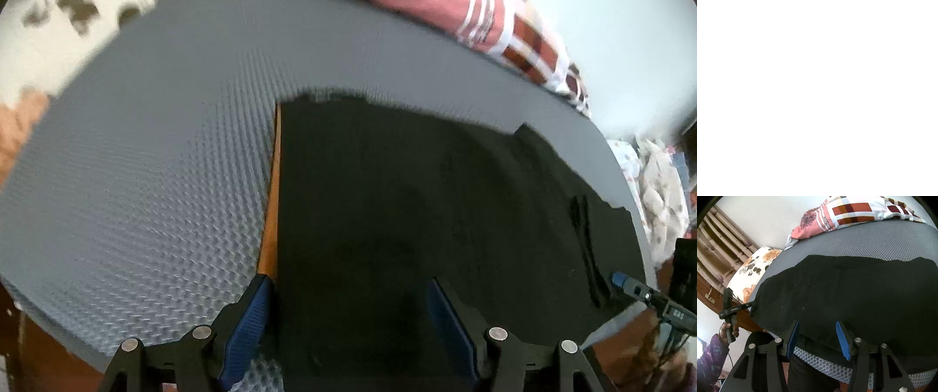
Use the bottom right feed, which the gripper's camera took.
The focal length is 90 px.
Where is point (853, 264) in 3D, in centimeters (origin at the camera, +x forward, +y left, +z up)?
(17.9, -7.9, 7.2)

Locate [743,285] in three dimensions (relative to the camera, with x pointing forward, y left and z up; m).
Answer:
(0.572, 0.586, 0.100)

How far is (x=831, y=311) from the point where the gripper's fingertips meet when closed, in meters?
0.03

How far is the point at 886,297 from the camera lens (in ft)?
0.36

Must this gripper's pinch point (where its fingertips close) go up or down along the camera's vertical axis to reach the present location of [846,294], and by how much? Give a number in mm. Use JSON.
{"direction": "up", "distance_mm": 42}

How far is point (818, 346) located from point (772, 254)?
0.87m

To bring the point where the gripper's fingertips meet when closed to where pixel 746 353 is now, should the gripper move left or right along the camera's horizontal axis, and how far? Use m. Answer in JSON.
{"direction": "left", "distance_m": 0.062}

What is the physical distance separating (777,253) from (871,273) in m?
0.83

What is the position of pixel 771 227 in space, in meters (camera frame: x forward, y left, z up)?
(0.611, 0.423, 0.656)

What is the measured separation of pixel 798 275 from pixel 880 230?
1.126 ft

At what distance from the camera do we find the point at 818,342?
13.6 centimetres

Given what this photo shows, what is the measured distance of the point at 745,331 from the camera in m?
0.93

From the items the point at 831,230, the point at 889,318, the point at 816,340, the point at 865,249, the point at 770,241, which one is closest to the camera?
the point at 889,318

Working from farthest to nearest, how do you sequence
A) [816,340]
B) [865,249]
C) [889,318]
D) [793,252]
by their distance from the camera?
1. [793,252]
2. [865,249]
3. [816,340]
4. [889,318]

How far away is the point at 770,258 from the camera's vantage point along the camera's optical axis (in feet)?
2.31

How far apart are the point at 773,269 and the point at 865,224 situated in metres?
0.58

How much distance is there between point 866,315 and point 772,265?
66.5cm

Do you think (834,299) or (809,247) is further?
(809,247)

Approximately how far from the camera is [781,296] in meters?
0.25

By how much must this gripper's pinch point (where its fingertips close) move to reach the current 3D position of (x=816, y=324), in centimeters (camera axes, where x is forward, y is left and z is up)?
(2.2, 0.2, -0.8)

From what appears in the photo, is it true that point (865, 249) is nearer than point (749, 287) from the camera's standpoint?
Yes

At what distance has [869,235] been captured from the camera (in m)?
0.23

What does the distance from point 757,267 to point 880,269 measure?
0.83 metres

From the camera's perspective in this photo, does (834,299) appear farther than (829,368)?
Yes

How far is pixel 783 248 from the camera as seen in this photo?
0.85m

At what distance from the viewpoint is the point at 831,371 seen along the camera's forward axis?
0.11m

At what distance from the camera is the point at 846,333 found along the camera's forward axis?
0.09 metres
